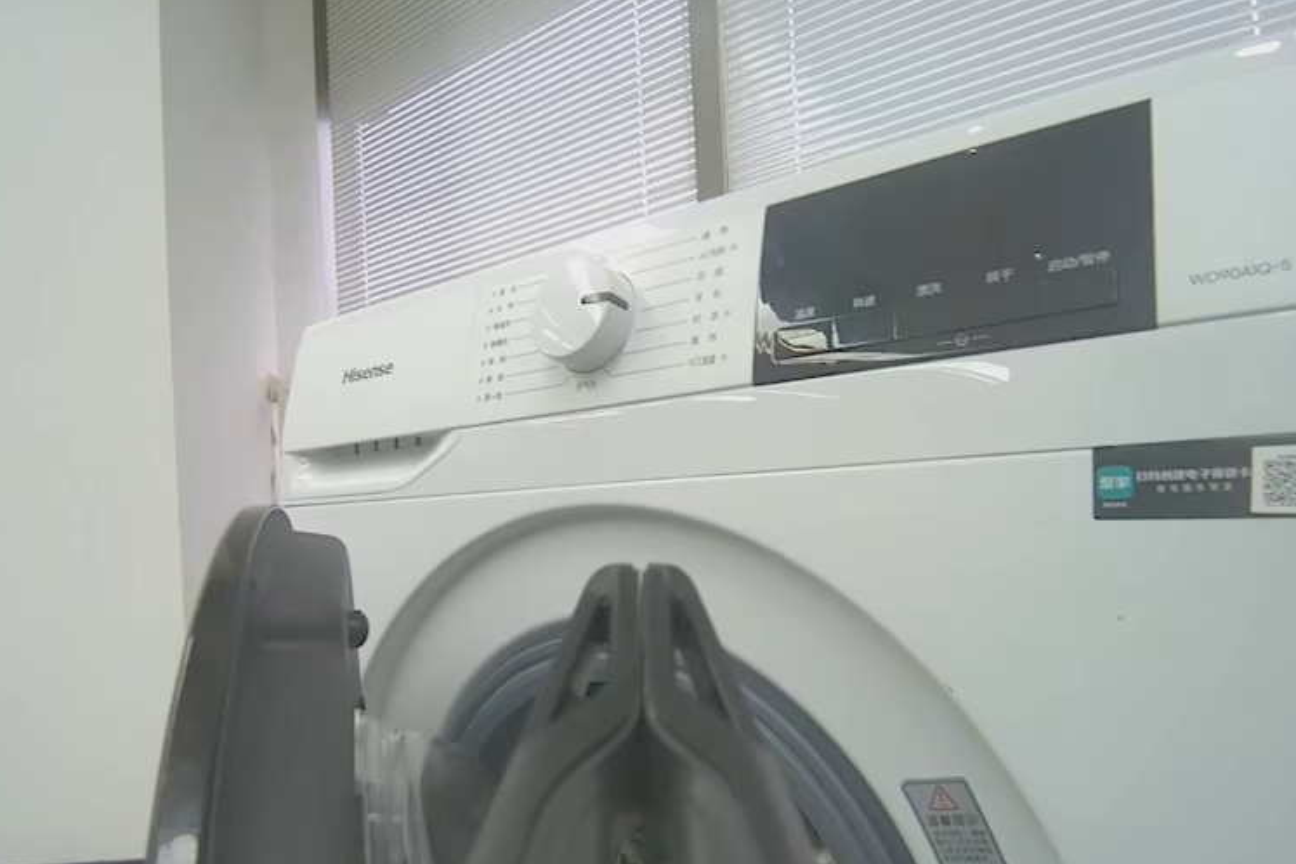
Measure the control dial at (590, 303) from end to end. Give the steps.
Actual span ≈ 5.5 cm
Endpoints: (555, 360), (611, 269)
Span in the image = √((611 - 555)² + (360 - 269)²) = 107 px
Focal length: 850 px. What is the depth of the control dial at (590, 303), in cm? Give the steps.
Distance from the camera = focal length · actual span / span in the image = 850 · 5.5 / 107 = 43.7 cm
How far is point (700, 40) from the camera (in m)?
1.66
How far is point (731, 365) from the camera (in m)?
0.39
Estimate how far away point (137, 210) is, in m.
1.61
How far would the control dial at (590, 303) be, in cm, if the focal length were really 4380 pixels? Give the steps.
Distance from the camera = focal length · actual span / span in the image = 4380 · 5.5 / 107 = 225.1 cm
